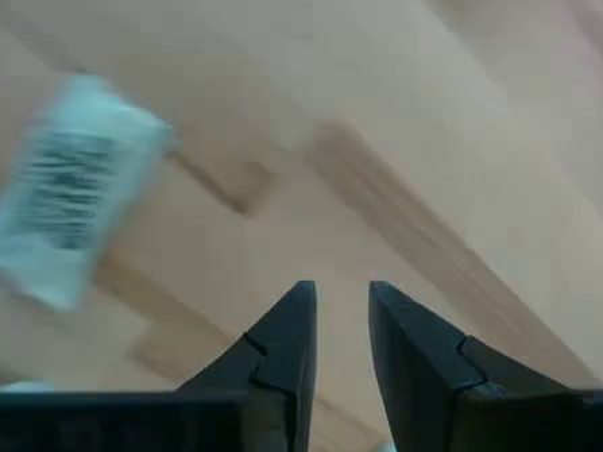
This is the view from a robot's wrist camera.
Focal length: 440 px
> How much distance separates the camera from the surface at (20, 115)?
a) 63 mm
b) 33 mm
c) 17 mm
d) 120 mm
d
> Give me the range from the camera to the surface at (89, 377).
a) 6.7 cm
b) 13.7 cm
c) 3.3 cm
b
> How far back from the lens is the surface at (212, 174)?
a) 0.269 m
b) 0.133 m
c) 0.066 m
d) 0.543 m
b
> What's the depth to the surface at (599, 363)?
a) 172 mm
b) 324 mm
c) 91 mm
a
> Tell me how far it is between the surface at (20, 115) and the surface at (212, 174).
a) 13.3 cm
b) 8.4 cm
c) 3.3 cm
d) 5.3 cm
d
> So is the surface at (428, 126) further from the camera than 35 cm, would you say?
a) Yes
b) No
b
